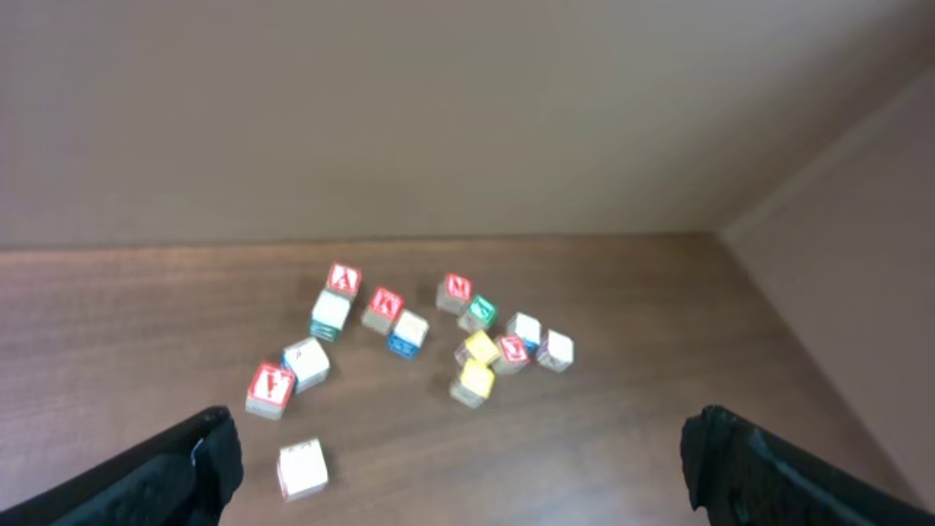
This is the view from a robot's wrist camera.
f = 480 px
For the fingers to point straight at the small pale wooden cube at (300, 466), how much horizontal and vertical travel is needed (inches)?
Left 5.1 inches and down 8.9 inches.
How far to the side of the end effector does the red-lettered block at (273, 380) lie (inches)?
Left 6.4 inches.
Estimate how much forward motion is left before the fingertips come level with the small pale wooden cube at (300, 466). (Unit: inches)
7.3 inches.
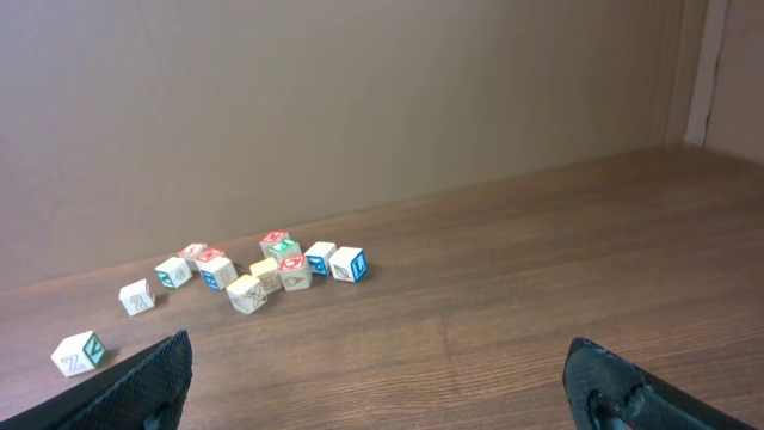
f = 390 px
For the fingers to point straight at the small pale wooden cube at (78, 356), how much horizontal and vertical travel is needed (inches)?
Left 12.3 inches and down 9.0 inches.
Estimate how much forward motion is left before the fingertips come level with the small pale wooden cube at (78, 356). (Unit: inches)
8.9 inches.
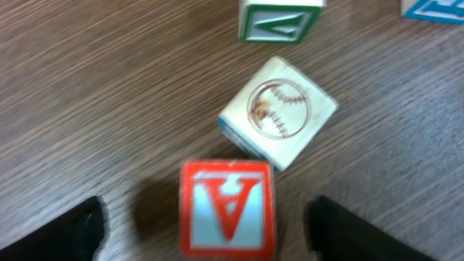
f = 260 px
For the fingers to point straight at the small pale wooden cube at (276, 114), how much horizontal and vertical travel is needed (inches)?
Right 1.0 inches and up 1.3 inches.
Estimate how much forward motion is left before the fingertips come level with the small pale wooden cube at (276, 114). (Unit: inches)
0.5 inches.
